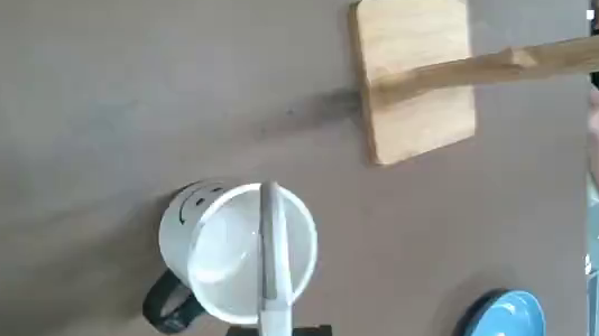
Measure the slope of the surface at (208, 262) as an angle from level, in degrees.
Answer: ~2°.
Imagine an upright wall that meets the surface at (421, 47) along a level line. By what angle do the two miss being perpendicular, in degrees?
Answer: ~1°.
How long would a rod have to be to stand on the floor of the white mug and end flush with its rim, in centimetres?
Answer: ~8 centimetres.
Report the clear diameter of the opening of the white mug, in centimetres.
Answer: ~9 centimetres.
